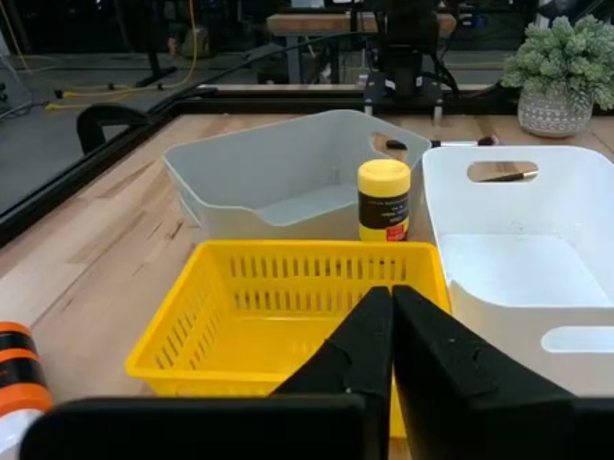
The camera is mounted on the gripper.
Q: Distance of the yellow bottle seen at column 383, row 200 from the lens? Tell me briefly.
A: It's roughly 27.9 centimeters from the lens.
Q: I'm checking: the point at column 93, row 35 further than 200 centimeters from the camera? Reply YES or NO.
A: YES
Q: Please tell me whether the point at column 129, row 153 or the point at column 71, row 67 is farther from the camera. Tell me briefly.
A: The point at column 71, row 67, it's more distant.
Q: Give me the depth of the point at column 559, row 322. Tell me briefly.
A: Somewhere near 19.0 centimeters.
Q: Depth check: which is nearer the camera, the point at column 611, row 139 or the point at column 498, row 293? Tell me briefly.
A: Going with the point at column 498, row 293.
Q: If I'm looking through this camera, how far away is the point at column 293, row 124? Tell me briefly.
A: Approximately 43.6 centimeters.
